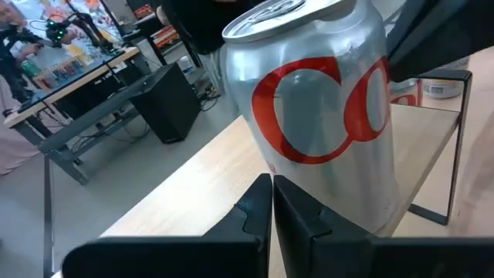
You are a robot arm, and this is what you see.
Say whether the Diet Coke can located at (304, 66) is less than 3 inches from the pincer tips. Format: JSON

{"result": true}

